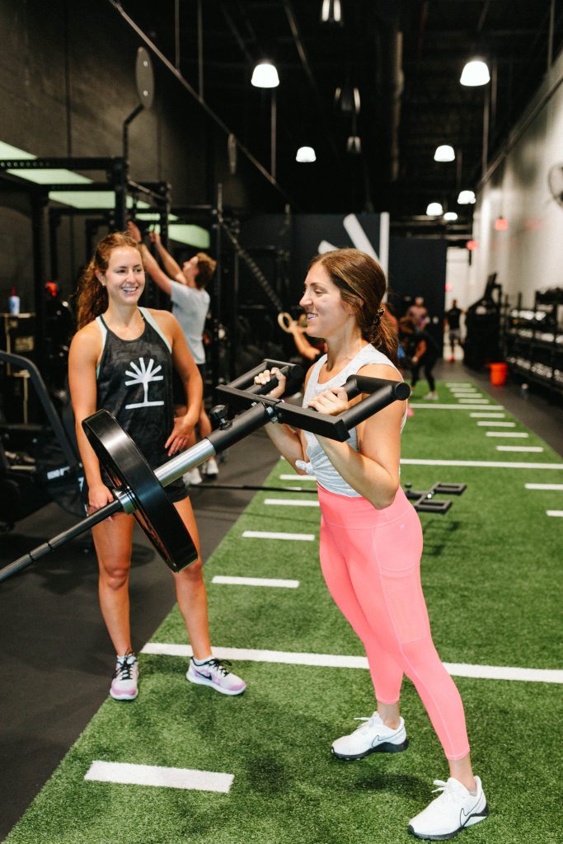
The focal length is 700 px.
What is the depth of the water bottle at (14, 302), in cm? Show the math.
Edges: (13, 289), (15, 316)
Actual span ≈ 22.3 cm
Span in pixels = √((15 − 13)² + (316 − 289)²) = 27 px
Depth = focal length × actual span ÷ span in pixels = 700 × 22.3 ÷ 27 = 578.1 cm
